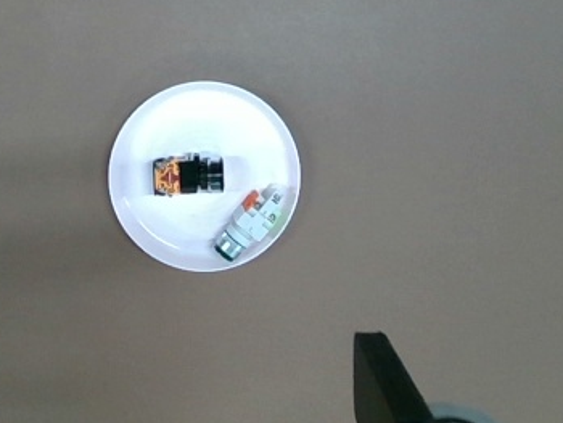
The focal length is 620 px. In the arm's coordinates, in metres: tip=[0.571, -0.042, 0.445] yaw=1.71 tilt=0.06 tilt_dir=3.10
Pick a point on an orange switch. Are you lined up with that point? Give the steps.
Orange switch: at (189, 174)
Spot straight below the gripper: (190, 157)
Offset right in the picture ~ -0.002 m
Offset up in the picture ~ -0.014 m
Picture right, in the arm's axes = (cos(yaw), sin(yaw)) = (cos(1.71), sin(1.71)) = (-0.139, 0.990)
Picture up, in the arm's axes = (-sin(yaw), cos(yaw)) = (-0.990, -0.139)
Move = offset right * picture right + offset up * picture up = -0.002 * (-0.139, 0.990) + (-0.014) * (-0.990, -0.139) = (0.014, 0.000) m
Target = tip + move = (0.571, -0.042) + (0.014, 0.000) = (0.585, -0.042) m
Distance to move = sqrt(0.014**2 + 0.000**2) = 0.014 m
Lined up (within 0.02 m)? 0.014 < 0.02, so yes
